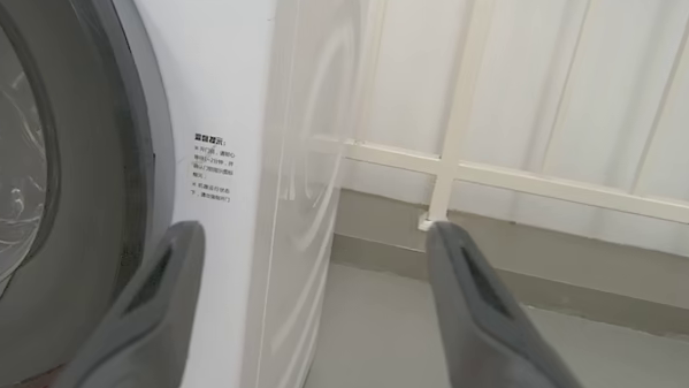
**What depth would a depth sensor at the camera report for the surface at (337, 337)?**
1.04 m.

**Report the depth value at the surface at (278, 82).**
0.38 m.

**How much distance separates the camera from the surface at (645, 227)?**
1.44 m.

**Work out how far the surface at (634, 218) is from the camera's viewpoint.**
1.44 m.

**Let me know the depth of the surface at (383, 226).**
1.35 m.

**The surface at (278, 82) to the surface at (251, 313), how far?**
0.18 m.

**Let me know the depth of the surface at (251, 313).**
0.43 m.

